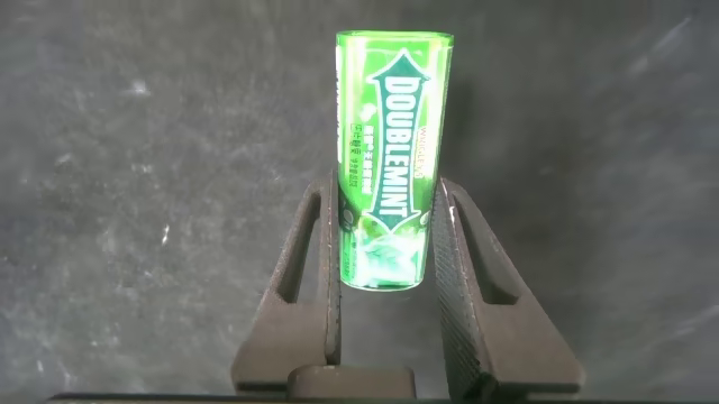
In camera coordinates, the green chewing-gum pack at (391, 157) has a depth of 4.1 inches.
The surface at (71, 137) lies at roughly 6.4 inches from the camera.
Measured in 3D, the distance from the surface at (426, 237) to the green chewing-gum pack at (391, 157) is 1.3 inches.
The surface at (426, 237) appears at a camera distance of 4.8 inches.
From the surface at (710, 264) to the surface at (208, 306) it is 10.5 inches.
The surface at (710, 264) has a depth from the camera of 7.4 inches.
The distance from the surface at (452, 309) to the surface at (71, 137) is 6.9 inches.
